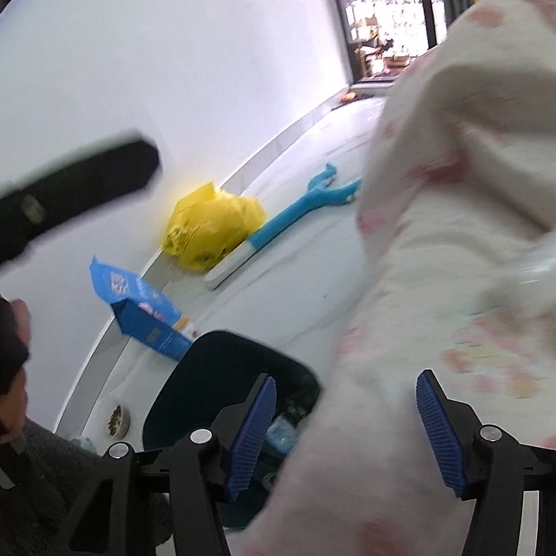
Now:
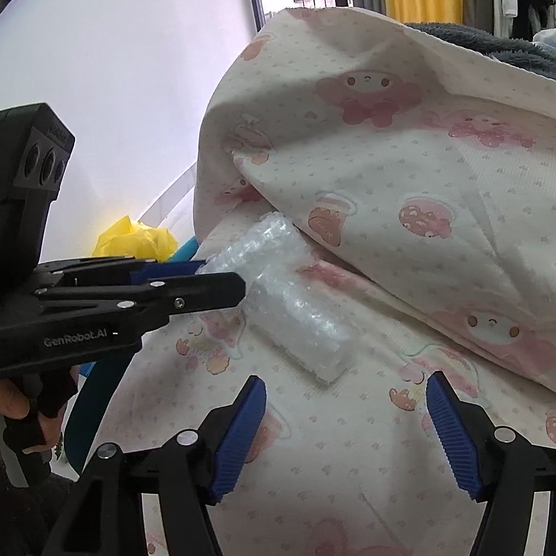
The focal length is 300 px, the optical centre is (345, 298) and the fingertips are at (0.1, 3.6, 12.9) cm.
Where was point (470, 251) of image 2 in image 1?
out of view
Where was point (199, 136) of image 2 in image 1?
[422, 94]
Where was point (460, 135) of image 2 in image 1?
out of view
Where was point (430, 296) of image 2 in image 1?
out of view
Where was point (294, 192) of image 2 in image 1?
out of view
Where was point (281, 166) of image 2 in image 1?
[535, 157]
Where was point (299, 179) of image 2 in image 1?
out of view
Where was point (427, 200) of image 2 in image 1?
out of view
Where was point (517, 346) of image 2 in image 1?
out of view
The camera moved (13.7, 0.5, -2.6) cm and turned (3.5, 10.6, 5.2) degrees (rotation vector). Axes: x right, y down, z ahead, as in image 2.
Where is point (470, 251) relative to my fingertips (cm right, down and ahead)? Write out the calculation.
Same point in image 1: out of view, so can't triangulate
Depth ≈ 12.6 cm
Right of the camera ≈ 5.6 cm
Down from the camera ≈ -2.1 cm
Offset = (right, down, depth) − fingertips = (5.6, -2.1, 12.6) − (0.1, 3.6, 12.9) = (5.5, -5.7, -0.3) cm
Between the fingers? no
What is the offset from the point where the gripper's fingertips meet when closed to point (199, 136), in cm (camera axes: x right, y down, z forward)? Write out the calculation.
Same point in image 1: (422, 94)
Lens distortion: too large to triangulate
Depth ≈ 21.3 cm
Right of the camera ≈ -12.9 cm
Down from the camera ≈ -14.4 cm
Offset = (right, down, depth) − fingertips = (-12.9, -14.4, 21.3) − (0.1, 3.6, 12.9) = (-13.0, -18.0, 8.4) cm
Between the fingers? no
